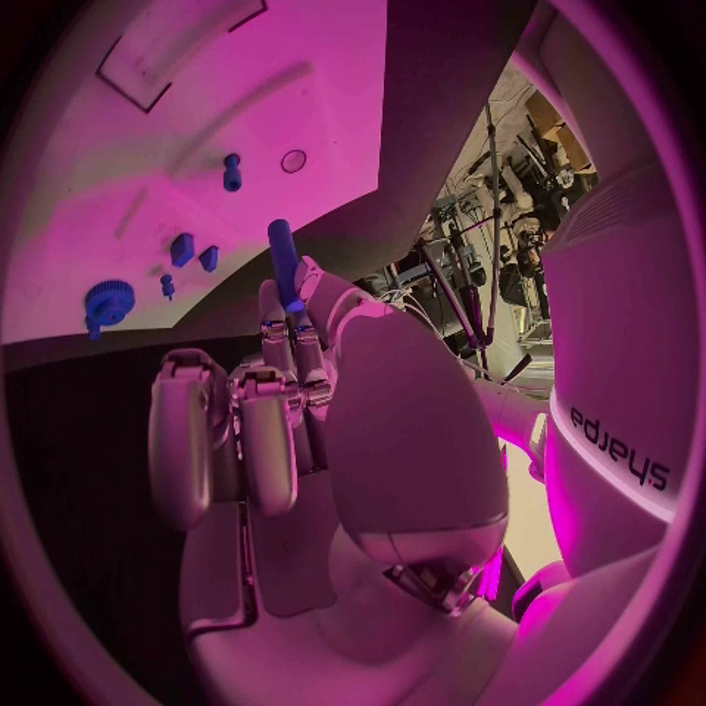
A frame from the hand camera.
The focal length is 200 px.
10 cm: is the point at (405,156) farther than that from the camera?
Yep.
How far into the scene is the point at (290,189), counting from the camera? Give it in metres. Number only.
0.164
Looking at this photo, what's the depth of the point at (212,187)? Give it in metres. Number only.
0.114
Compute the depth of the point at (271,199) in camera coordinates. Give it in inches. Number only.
6.4
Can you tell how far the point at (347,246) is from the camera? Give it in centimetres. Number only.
37.4
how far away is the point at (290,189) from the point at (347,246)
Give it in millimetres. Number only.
221
